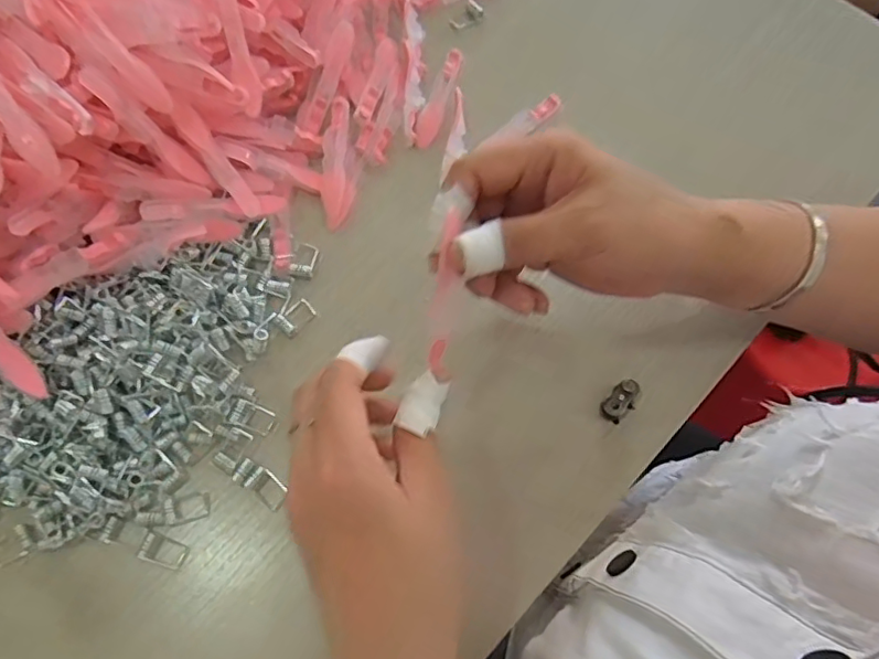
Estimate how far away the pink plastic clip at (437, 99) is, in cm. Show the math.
Endpoints: (458, 50), (418, 148)
Actual size: about 7.0 cm
Size in pixels = sqrt((458 - 418)^2 + (148 - 50)^2) = 106 px
Focal length: about 620 px
Depth = focal length * actual size / size in pixels = 620 * 7.0 / 106 = 40.9 cm
